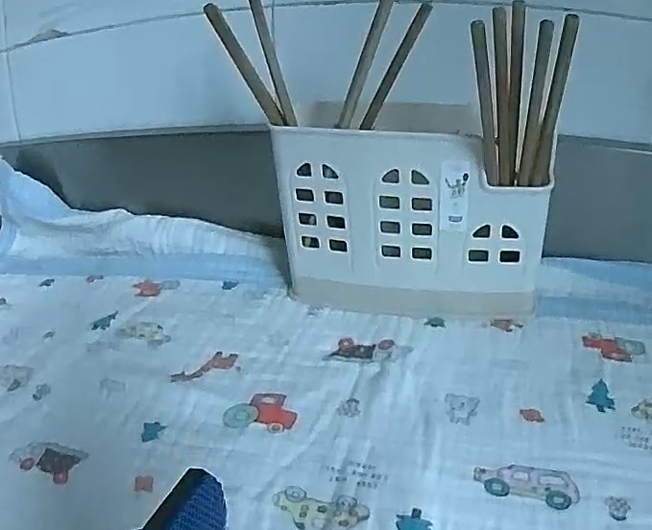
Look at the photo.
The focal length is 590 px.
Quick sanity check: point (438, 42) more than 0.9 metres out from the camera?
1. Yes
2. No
2

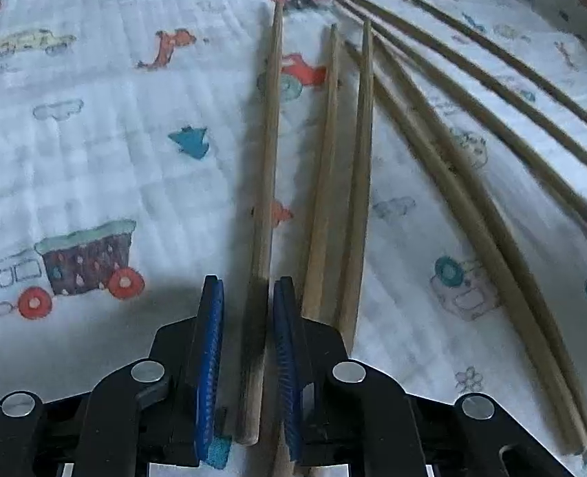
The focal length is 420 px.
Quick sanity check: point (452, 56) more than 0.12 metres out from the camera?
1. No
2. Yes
2

